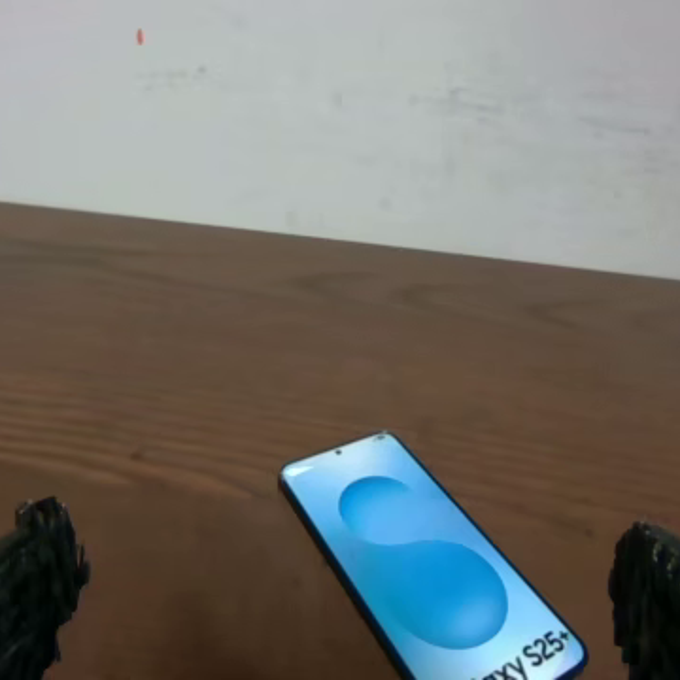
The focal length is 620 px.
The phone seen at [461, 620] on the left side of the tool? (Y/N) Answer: N
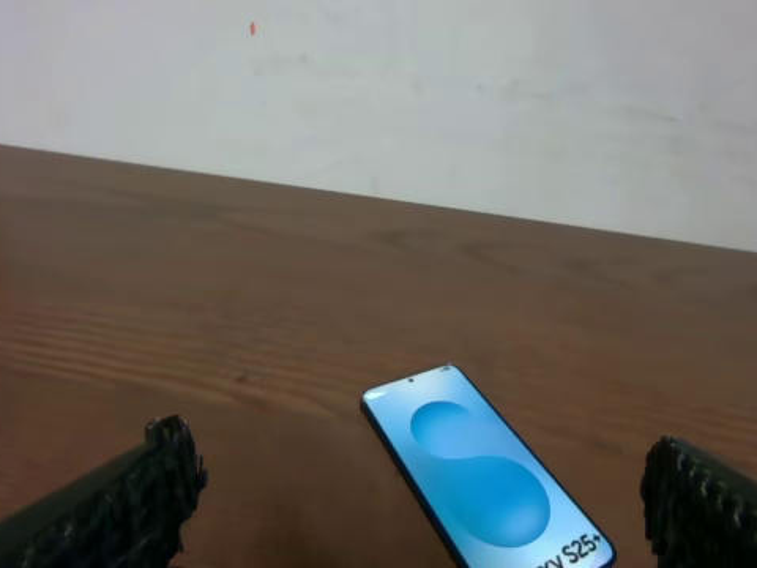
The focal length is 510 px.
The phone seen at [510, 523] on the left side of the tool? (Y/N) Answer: N
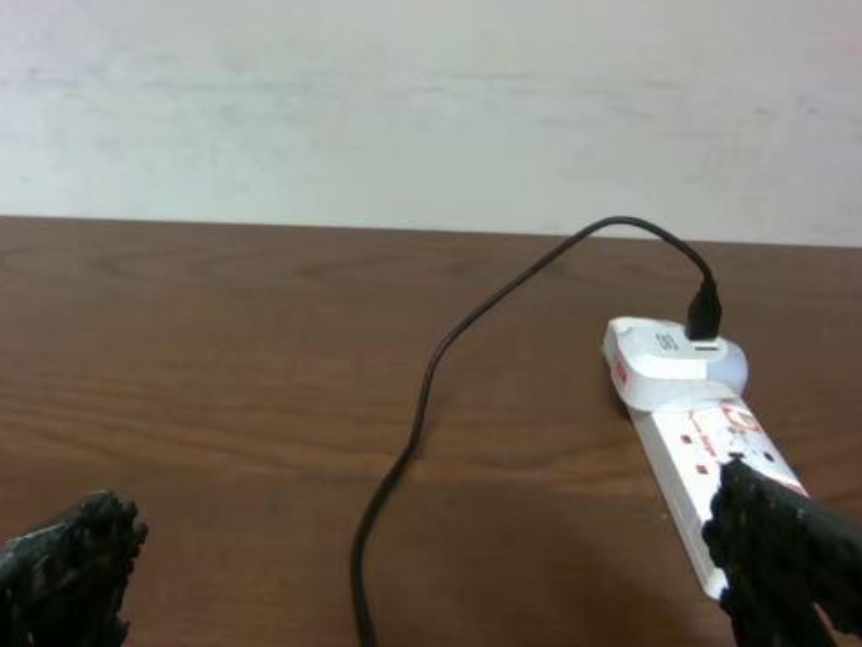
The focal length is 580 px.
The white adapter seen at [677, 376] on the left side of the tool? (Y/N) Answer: N
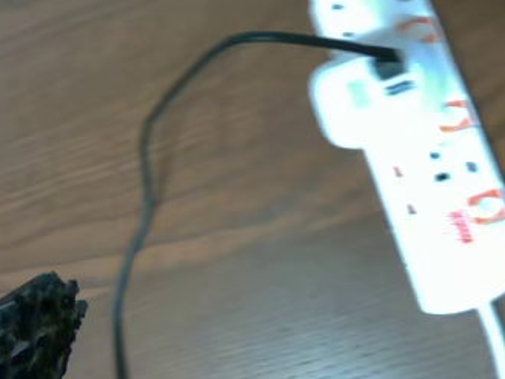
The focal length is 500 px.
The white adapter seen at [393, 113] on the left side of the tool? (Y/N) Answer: N
